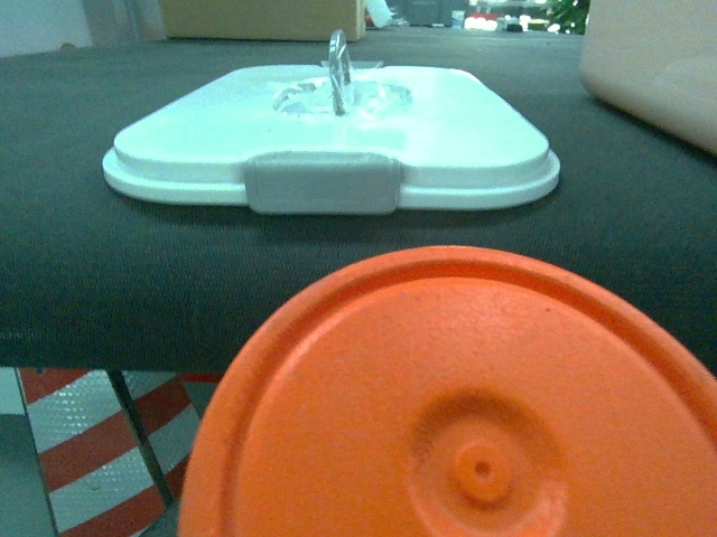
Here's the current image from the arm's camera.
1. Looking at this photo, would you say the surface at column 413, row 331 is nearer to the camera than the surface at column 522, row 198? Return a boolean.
true
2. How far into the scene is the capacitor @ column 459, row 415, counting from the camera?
6.6 cm
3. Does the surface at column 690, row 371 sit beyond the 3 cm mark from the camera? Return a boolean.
true
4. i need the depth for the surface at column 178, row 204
20.5 cm
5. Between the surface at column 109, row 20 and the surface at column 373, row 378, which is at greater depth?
the surface at column 109, row 20
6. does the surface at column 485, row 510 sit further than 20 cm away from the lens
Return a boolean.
false
